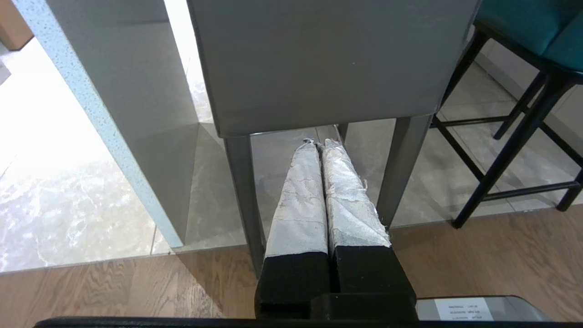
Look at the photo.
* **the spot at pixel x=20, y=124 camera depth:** 126 cm
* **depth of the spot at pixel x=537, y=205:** 100 cm
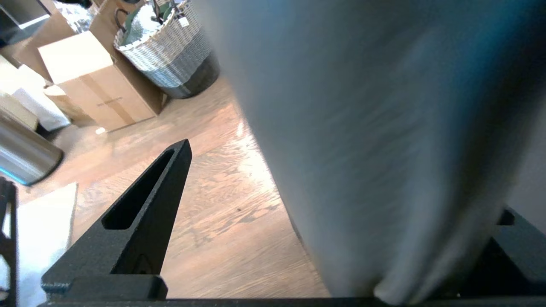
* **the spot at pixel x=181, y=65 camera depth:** 126 cm
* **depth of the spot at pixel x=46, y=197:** 125 cm
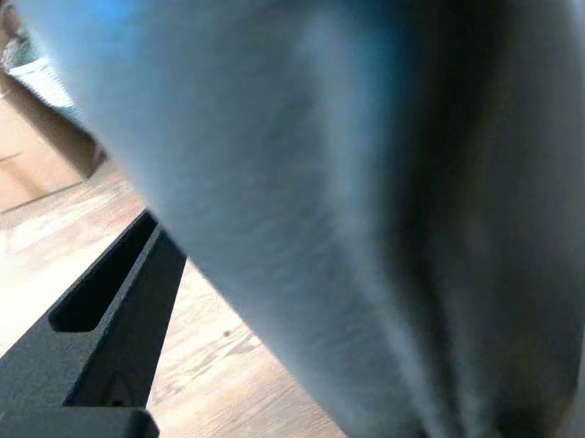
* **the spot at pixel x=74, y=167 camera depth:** 137 cm
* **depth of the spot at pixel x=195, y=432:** 82 cm
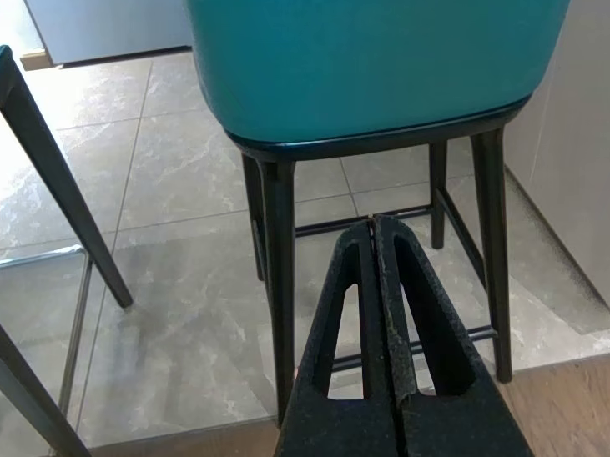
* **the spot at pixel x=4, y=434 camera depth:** 94 cm
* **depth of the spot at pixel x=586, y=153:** 89 cm
